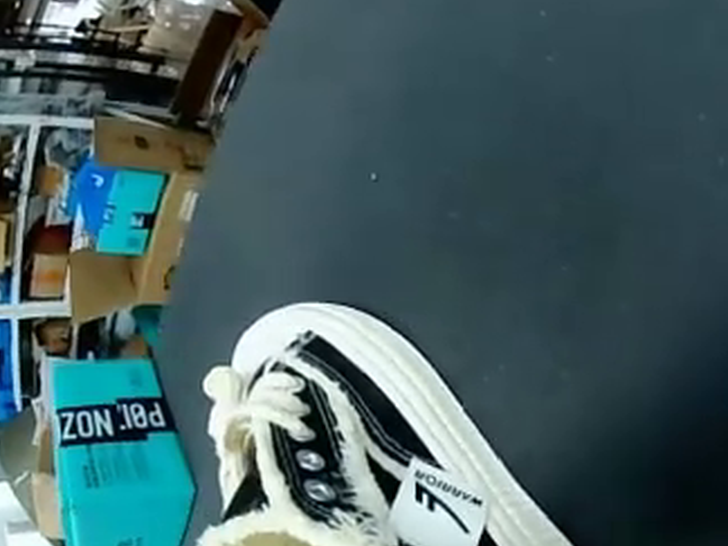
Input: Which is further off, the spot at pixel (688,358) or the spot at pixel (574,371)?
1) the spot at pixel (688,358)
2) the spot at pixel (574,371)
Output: 2) the spot at pixel (574,371)
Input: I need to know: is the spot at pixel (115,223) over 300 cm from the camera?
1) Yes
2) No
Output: 2) No
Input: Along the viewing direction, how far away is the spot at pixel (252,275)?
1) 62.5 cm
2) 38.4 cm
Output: 2) 38.4 cm
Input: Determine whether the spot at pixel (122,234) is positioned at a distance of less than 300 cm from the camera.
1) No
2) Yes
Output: 2) Yes
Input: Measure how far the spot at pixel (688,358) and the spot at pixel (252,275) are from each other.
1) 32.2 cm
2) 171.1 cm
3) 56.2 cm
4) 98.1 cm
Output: 1) 32.2 cm
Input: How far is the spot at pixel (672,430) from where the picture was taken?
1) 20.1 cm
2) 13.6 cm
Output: 2) 13.6 cm
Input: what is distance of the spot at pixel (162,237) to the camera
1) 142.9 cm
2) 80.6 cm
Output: 1) 142.9 cm
